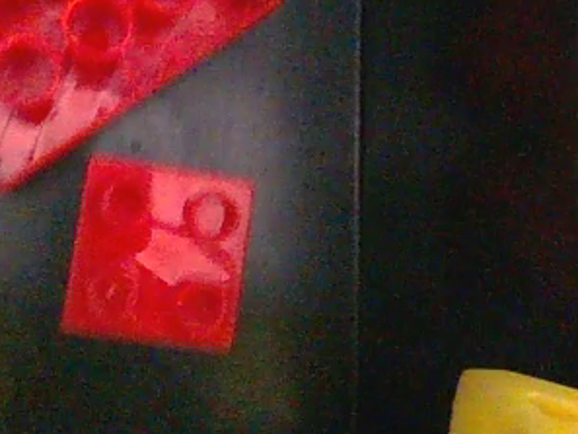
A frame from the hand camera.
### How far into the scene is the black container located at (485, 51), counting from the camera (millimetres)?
Somewhere near 121 mm.

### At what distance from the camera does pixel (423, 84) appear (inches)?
Depth: 6 in.

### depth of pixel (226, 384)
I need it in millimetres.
161 mm.

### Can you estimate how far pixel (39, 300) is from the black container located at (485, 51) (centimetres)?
Roughly 10 cm.

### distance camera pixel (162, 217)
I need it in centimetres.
I'd say 14 cm.

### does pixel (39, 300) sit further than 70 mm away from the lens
Yes

